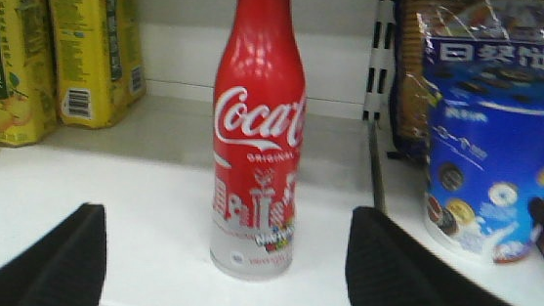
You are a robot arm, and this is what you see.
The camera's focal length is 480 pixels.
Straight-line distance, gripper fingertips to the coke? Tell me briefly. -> Straight-line range from the fingertips to the coke: 137 millimetres.
